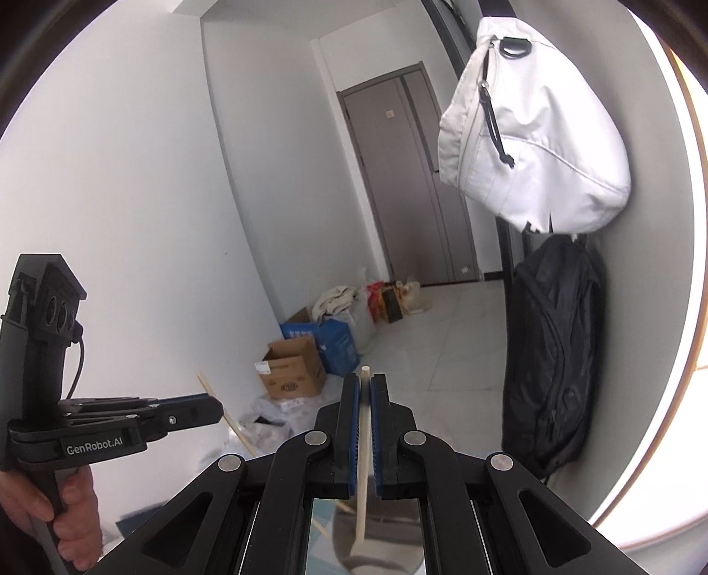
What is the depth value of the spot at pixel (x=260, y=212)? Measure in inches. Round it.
Around 57 in

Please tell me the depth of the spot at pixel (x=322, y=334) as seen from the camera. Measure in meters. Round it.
Around 1.43 m

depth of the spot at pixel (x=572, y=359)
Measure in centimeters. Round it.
Around 28 cm

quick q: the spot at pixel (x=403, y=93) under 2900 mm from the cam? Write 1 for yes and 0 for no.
1

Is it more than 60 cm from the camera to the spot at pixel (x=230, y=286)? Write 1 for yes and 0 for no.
1

